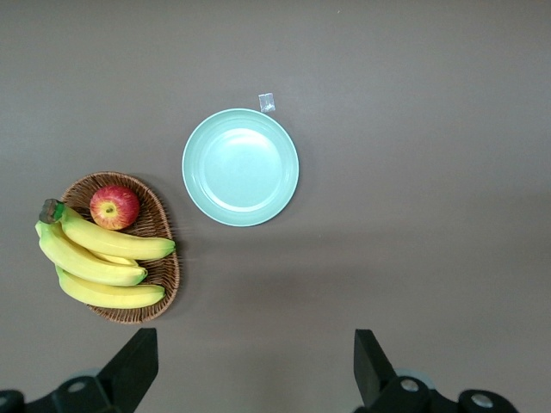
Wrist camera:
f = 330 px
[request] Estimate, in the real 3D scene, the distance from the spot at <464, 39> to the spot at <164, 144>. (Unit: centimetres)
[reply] 52.9 centimetres
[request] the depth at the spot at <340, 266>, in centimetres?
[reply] 60.1 centimetres
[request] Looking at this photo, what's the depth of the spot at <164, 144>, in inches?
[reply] 23.2 inches
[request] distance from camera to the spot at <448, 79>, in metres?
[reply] 0.543 metres
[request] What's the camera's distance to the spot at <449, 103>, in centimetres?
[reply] 54.8 centimetres
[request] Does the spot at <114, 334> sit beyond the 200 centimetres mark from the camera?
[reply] No
